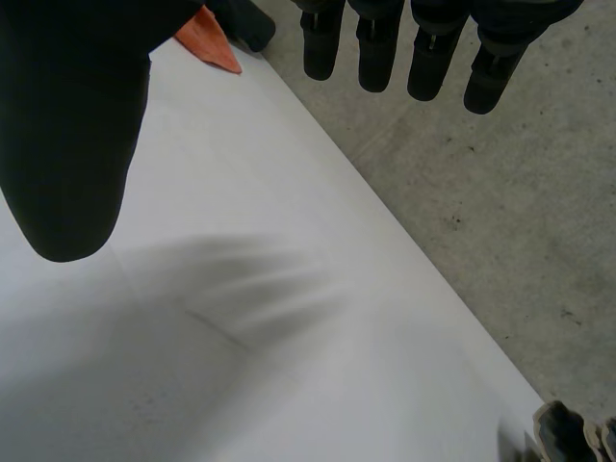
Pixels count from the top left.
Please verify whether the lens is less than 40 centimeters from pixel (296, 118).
No.
